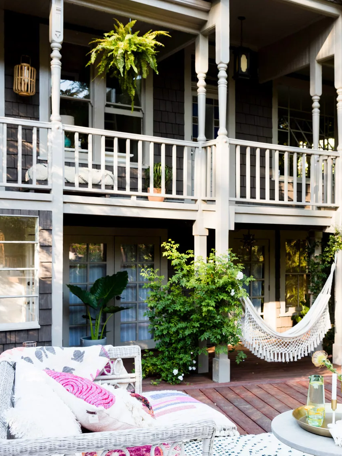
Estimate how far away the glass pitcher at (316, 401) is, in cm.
312.3
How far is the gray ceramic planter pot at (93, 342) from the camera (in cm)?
649.6
